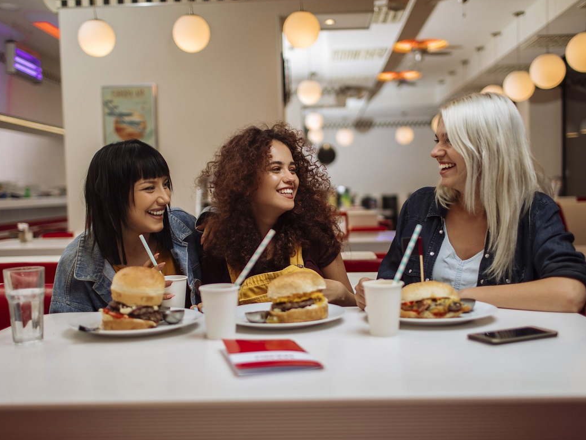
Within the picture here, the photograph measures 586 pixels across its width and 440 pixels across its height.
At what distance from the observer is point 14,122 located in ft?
29.8

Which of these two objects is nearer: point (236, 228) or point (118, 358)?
point (118, 358)

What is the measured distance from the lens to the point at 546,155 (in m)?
9.94

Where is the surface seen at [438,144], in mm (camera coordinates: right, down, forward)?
(528, -276, 1972)

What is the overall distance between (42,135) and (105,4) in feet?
19.5

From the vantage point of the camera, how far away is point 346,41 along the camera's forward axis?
9207 millimetres

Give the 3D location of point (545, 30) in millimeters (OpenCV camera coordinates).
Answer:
(3442, -2588, 7378)

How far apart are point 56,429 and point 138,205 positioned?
100 centimetres

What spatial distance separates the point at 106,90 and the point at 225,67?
1.28 metres

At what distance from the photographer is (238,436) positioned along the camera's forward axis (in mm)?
940

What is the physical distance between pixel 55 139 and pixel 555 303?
1190 centimetres

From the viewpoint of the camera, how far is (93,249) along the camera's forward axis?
1806 millimetres

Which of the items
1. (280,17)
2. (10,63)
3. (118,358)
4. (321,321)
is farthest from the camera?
(10,63)

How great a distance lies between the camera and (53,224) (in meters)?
9.93

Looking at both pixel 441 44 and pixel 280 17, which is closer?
pixel 280 17

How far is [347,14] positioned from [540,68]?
2138mm

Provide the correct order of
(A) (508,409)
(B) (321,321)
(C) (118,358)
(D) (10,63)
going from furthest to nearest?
(D) (10,63), (B) (321,321), (C) (118,358), (A) (508,409)

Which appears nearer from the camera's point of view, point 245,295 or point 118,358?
point 118,358

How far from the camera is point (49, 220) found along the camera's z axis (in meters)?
10.5

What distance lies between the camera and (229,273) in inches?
79.9

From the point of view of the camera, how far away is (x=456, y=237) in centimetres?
196

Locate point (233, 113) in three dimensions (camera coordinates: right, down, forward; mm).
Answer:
(-620, -1111, 5691)

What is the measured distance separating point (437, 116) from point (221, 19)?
412cm
